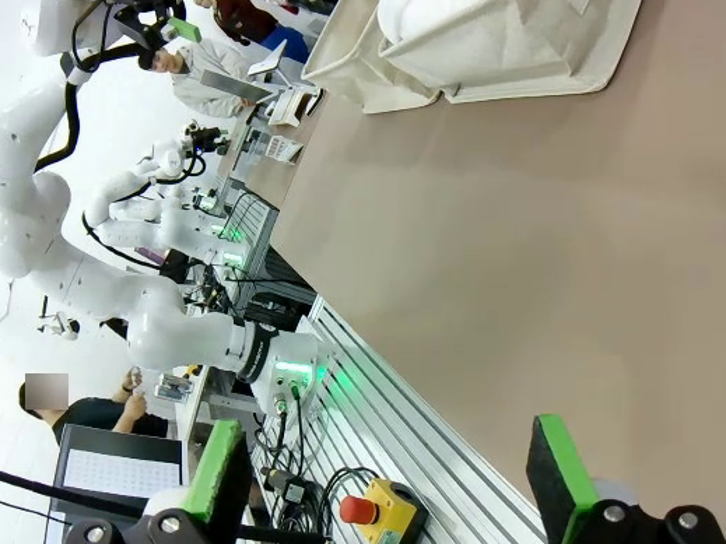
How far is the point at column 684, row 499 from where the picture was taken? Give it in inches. 8.9 inches
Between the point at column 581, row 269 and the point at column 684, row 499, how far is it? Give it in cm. 18.7 centimeters
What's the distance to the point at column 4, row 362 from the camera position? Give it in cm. 397.2 centimeters
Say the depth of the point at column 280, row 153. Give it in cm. 231.8 centimeters
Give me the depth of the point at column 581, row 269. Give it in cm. 35.7 centimeters
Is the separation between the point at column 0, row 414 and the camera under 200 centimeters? no
